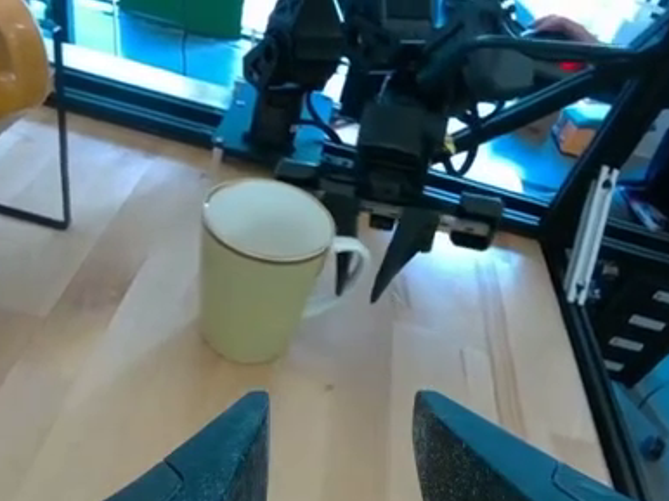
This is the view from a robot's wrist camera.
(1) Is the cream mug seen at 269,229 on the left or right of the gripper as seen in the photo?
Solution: Left.
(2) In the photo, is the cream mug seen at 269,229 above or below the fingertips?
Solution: Above.
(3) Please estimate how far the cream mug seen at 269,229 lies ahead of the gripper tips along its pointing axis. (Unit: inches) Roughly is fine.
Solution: 11 inches.
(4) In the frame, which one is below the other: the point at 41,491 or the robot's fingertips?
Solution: The point at 41,491.
